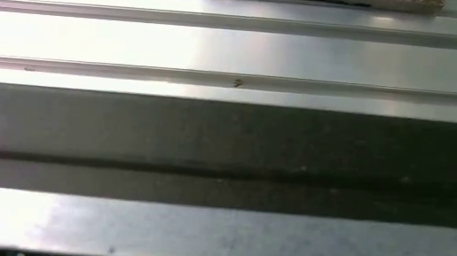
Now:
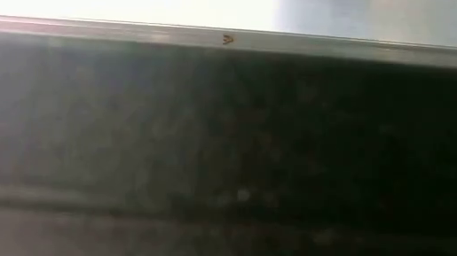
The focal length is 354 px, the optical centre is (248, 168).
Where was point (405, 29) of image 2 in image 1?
[393, 76]
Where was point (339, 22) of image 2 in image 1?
[335, 69]
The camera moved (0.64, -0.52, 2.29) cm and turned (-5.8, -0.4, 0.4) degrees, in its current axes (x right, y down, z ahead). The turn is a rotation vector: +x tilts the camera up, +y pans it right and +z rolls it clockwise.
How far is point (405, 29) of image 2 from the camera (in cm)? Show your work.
In image 1: (393, 76)
Lens distortion: small
With the camera's turn undone = (393, 76) rotated by (5.8, 0.4, -0.4) degrees = (400, 35)
Shift in y = 35 - 29 = 6 px, too small to triangulate
Depth by eye ≈ 18.6 cm
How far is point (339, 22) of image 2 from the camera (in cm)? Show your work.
In image 1: (335, 69)
Lens distortion: small
With the camera's turn undone = (335, 69) rotated by (5.8, 0.4, -0.4) degrees = (340, 28)
Shift in y = 28 - 22 = 6 px, too small to triangulate
Depth by eye ≈ 18.7 cm
